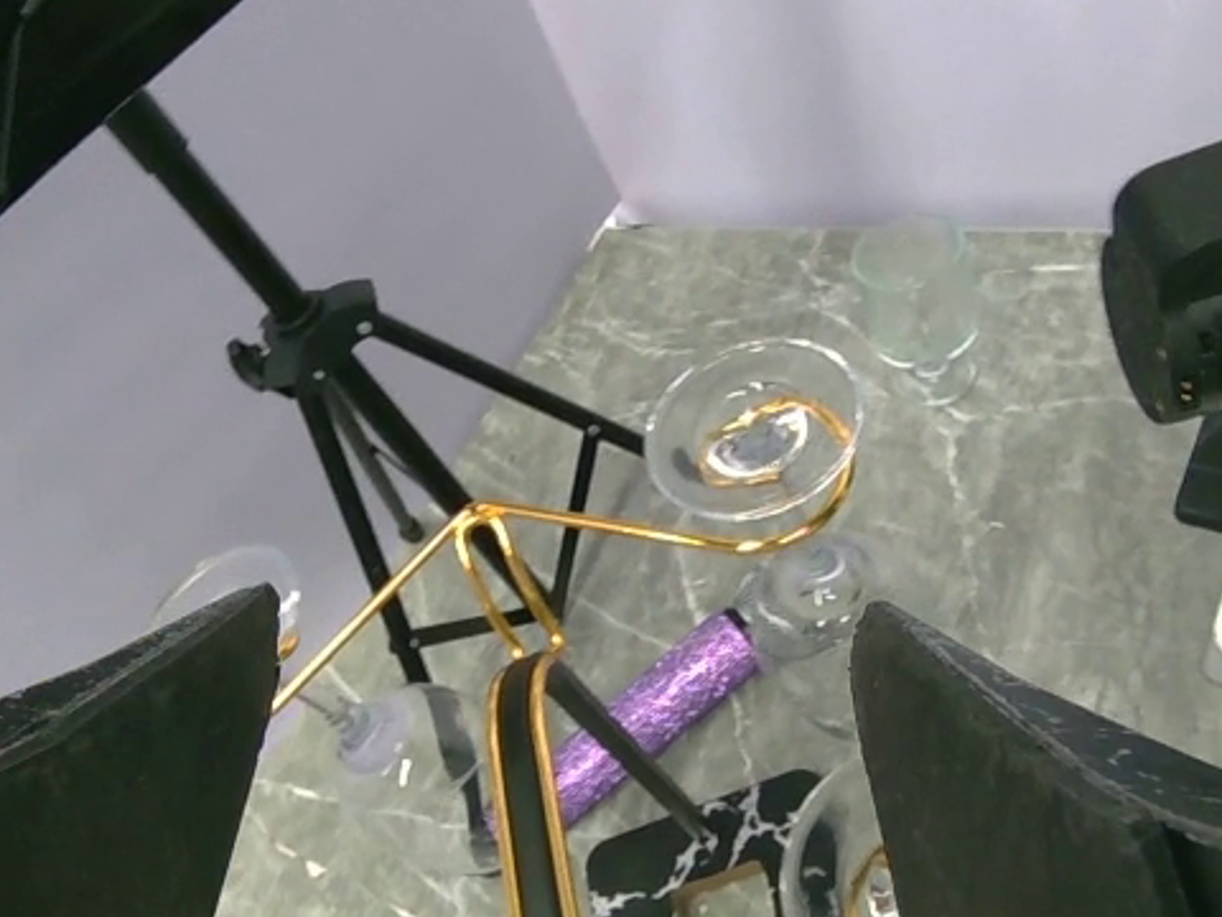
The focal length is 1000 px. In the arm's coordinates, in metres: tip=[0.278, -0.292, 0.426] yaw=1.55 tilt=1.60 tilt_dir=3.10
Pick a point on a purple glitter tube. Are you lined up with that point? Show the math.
Purple glitter tube: pixel (711, 661)
Where the gripper would land if lowered vertically: (783, 905)
Error right in the picture ≈ -0.080 m
Error up in the picture ≈ 0.227 m
Picture right, in the arm's axes = (cos(yaw), sin(yaw)) = (cos(1.55), sin(1.55)) = (0.021, 1.000)
Picture up, in the arm's axes = (-sin(yaw), cos(yaw)) = (-1.000, 0.021)
Move = error right × picture right + error up × picture up = -0.080 × (0.021, 1.000) + 0.227 × (-1.000, 0.021) = (-0.229, -0.075) m
Goal = tip + move = (0.278, -0.292) + (-0.229, -0.075) = (0.049, -0.367) m
Distance to move = √((-0.229)² + (-0.075)²) = 0.241 m
Lined up (within 0.02 m)? 0.241 ≥ 0.02, so no
